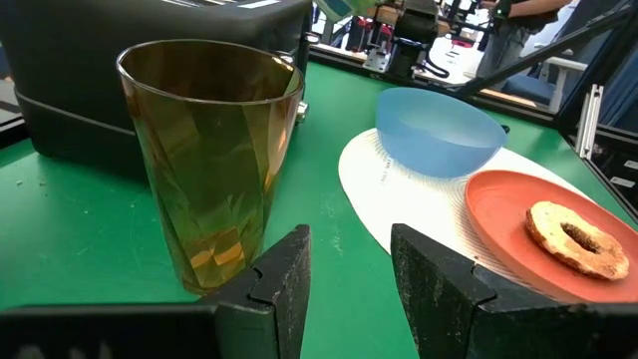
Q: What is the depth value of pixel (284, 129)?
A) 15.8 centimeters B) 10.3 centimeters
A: A
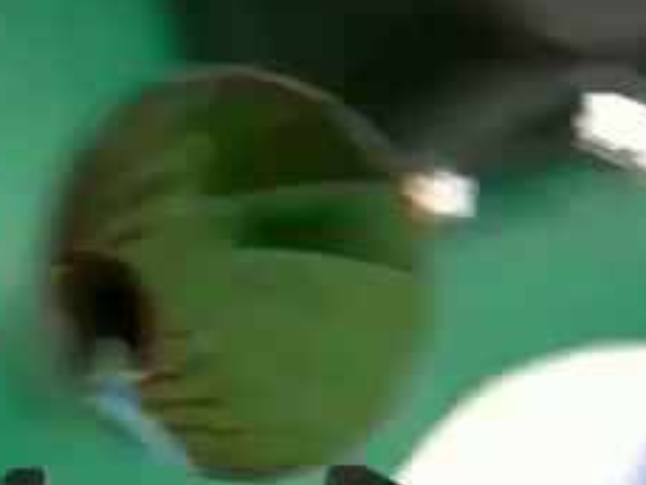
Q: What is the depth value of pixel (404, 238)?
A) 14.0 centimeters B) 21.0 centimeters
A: B
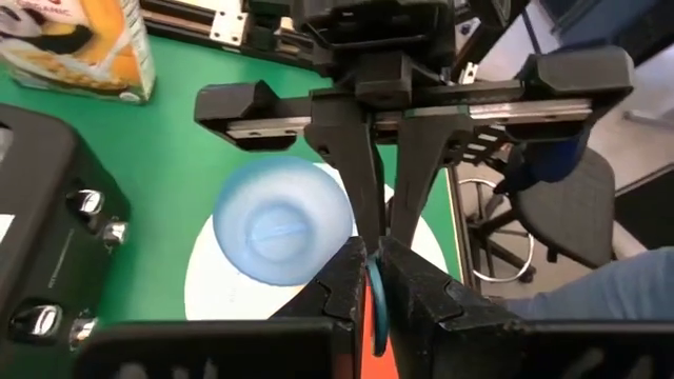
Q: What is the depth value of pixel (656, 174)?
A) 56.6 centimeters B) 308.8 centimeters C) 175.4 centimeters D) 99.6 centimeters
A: C
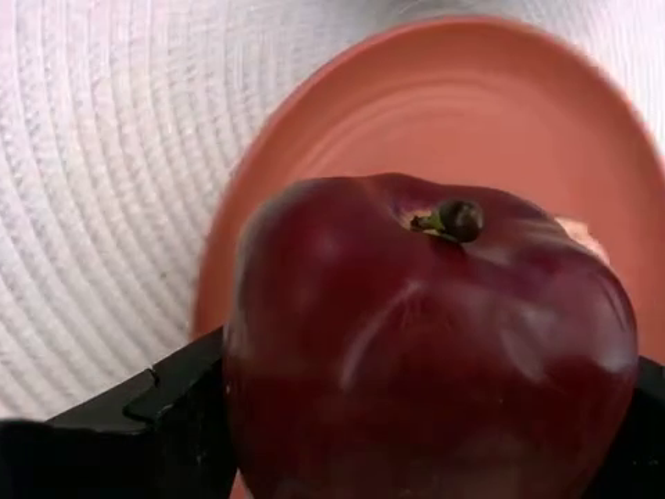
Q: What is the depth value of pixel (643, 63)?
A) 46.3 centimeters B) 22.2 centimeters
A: B
